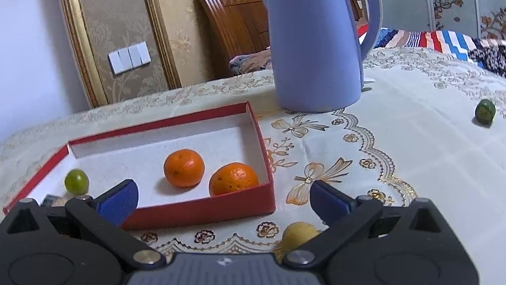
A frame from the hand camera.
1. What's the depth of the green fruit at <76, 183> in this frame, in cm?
The camera sees the green fruit at <76, 183> at a depth of 29.1 cm.
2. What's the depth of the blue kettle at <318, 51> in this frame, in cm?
The camera sees the blue kettle at <318, 51> at a depth of 35.6 cm.
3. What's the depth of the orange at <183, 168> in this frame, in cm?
The camera sees the orange at <183, 168> at a depth of 26.5 cm.
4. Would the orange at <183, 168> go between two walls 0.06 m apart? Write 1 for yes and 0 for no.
1
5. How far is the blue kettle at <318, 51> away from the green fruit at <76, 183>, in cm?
Measured point to point, the blue kettle at <318, 51> and the green fruit at <76, 183> are 37.9 cm apart.
